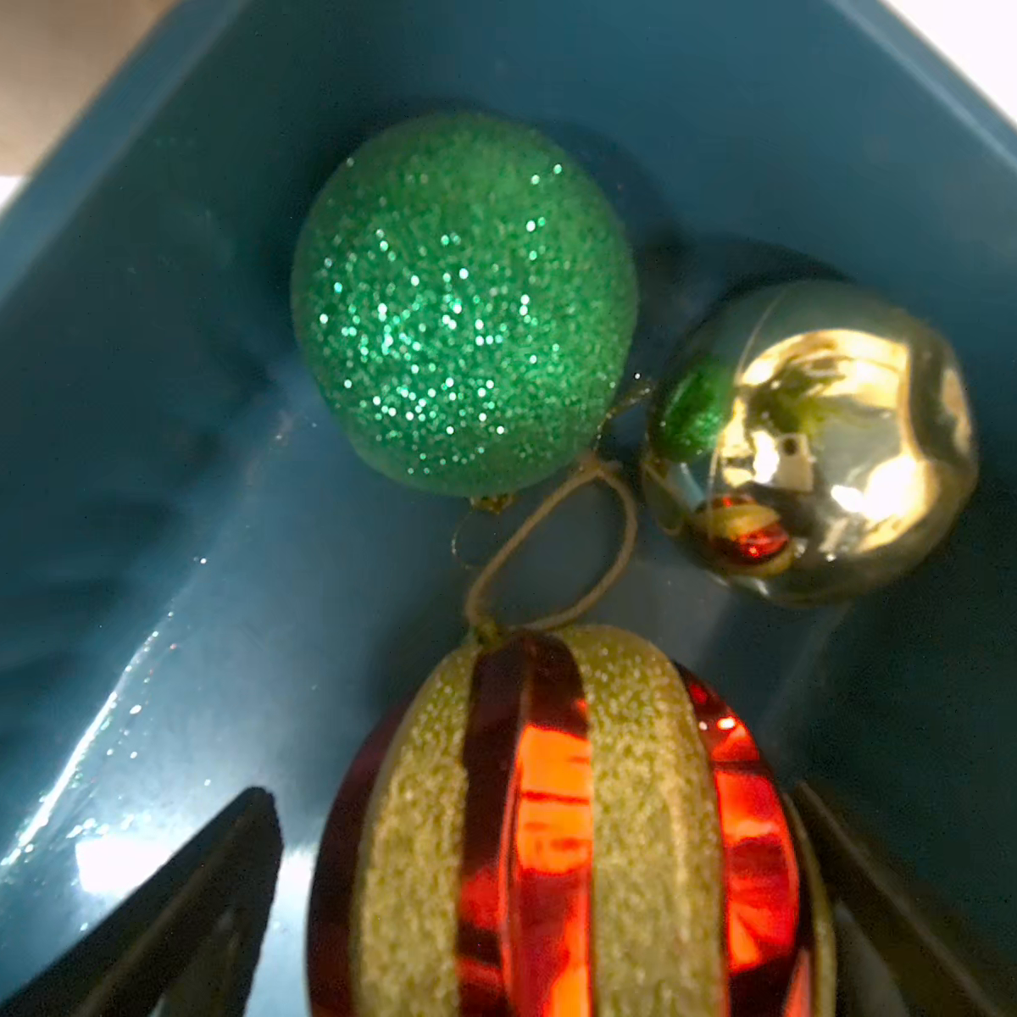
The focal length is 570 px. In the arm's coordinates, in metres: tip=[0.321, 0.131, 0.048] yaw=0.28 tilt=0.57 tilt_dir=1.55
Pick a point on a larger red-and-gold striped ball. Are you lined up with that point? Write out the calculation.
Larger red-and-gold striped ball: at (558, 827)
Going straight down, the gripper lands at: (524, 824)
Error right in the picture ≈ 0.000 m
Error up in the picture ≈ 0.010 m
Picture right, in the arm's axes = (cos(yaw), sin(yaw)) = (cos(0.28), sin(0.28)) = (0.961, 0.276)
Picture up, in the arm's axes = (-sin(yaw), cos(yaw)) = (-0.276, 0.961)
Move = error right · picture right + error up · picture up = 0.000 · (0.961, 0.276) + 0.010 · (-0.276, 0.961) = (-0.003, 0.010) m
Goal = tip + move = (0.321, 0.131) + (-0.003, 0.010) = (0.318, 0.141) m
Distance to move = √((-0.003)² + 0.010²) = 0.010 m
Lined up (within 0.02 m)? 0.010 < 0.02, so yes
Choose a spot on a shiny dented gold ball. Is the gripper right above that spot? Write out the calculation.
Shiny dented gold ball: at (815, 441)
Going straight down, the gripper lands at: (524, 824)
Error right in the picture ≈ 0.051 m
Error up in the picture ≈ 0.060 m
Picture right, in the arm's axes = (cos(yaw), sin(yaw)) = (cos(0.28), sin(0.28)) = (0.961, 0.276)
Picture up, in the arm's axes = (-sin(yaw), cos(yaw)) = (-0.276, 0.961)
Move = error right · picture right + error up · picture up = 0.051 · (0.961, 0.276) + 0.060 · (-0.276, 0.961) = (0.032, 0.072) m
Goal = tip + move = (0.321, 0.131) + (0.032, 0.072) = (0.353, 0.203) m
Distance to move = √(0.032² + 0.072²) = 0.079 m
Lined up (within 0.02 m)? 0.079 ≥ 0.02, so no
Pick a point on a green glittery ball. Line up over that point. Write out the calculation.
Green glittery ball: at (461, 303)
Going straight down, the gripper lands at: (524, 824)
Error right in the picture ≈ -0.012 m
Error up in the picture ≈ 0.078 m
Picture right, in the arm's axes = (cos(yaw), sin(yaw)) = (cos(0.28), sin(0.28)) = (0.961, 0.276)
Picture up, in the arm's axes = (-sin(yaw), cos(yaw)) = (-0.276, 0.961)
Move = error right · picture right + error up · picture up = -0.012 · (0.961, 0.276) + 0.078 · (-0.276, 0.961) = (-0.033, 0.072) m
Goal = tip + move = (0.321, 0.131) + (-0.033, 0.072) = (0.288, 0.203) m
Distance to move = √((-0.033)² + 0.072²) = 0.079 m
Already lined up (within 0.02 m)? 0.079 ≥ 0.02, so no
